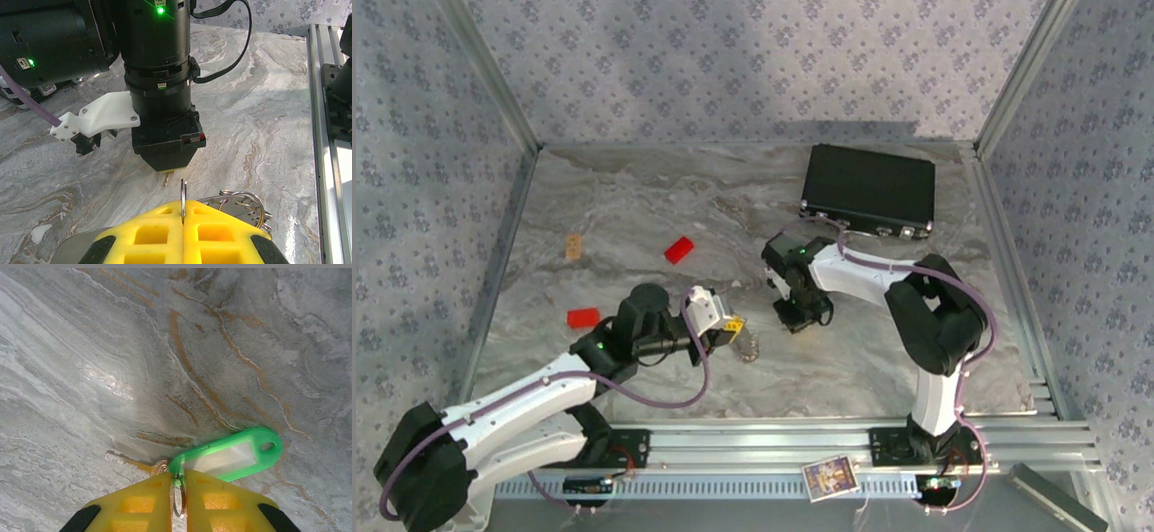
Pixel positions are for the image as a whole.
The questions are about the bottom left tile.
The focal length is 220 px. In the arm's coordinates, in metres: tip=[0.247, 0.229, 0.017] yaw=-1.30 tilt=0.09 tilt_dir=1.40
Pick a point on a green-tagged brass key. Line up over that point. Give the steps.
Green-tagged brass key: at (228, 455)
Where the gripper would land: (179, 473)
Gap right in the image ≈ 0.021 m
Gap up in the image ≈ 0.012 m
Image right, in the arm's axes = (cos(yaw), sin(yaw)) = (cos(-1.30), sin(-1.30)) = (0.267, -0.964)
Image up, in the arm's axes = (-sin(yaw), cos(yaw)) = (0.964, 0.267)
Move = gap right × image right + gap up × image up = 0.021 × (0.267, -0.964) + 0.012 × (0.964, 0.267) = (0.017, -0.017) m
Target = tip + move = (0.247, 0.229) + (0.017, -0.017) = (0.264, 0.212) m
Distance to move = √(0.017² + (-0.017)²) = 0.024 m
Lined up to begin with (within 0.02 m)? 0.024 ≥ 0.02, so no
